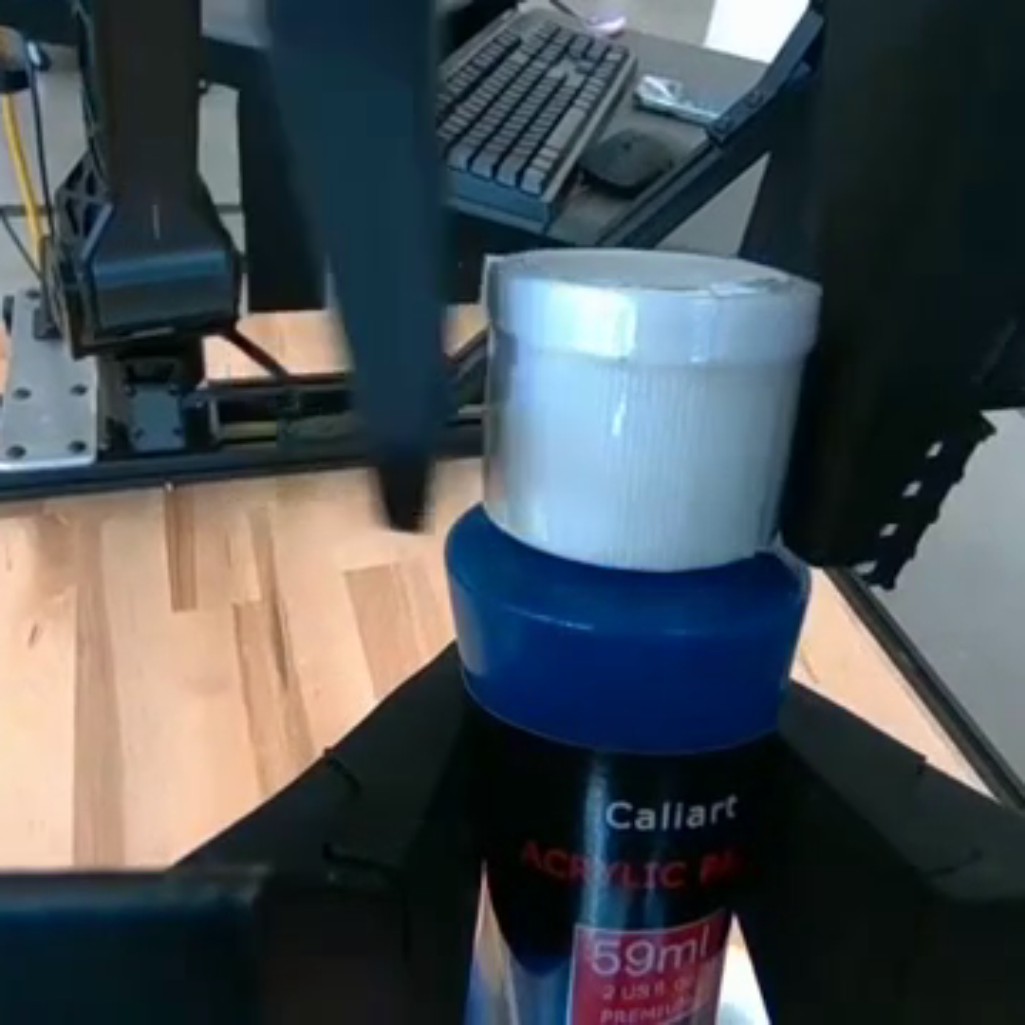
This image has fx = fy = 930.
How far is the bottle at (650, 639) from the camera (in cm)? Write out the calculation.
Real size ~ 2.8 cm
Edges: (456, 632), (792, 645)
Size in pixels = sqrt((792 - 456)**2 + (645 - 632)**2) = 336 px
Distance = focal length * real size / size in pixels = 930 * 2.8 / 336 = 7.8 cm
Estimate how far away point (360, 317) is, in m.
0.067
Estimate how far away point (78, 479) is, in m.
0.497
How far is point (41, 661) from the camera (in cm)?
42.2
